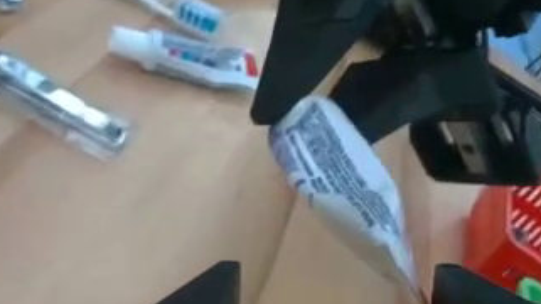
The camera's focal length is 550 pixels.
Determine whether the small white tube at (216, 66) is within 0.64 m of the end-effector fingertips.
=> Yes
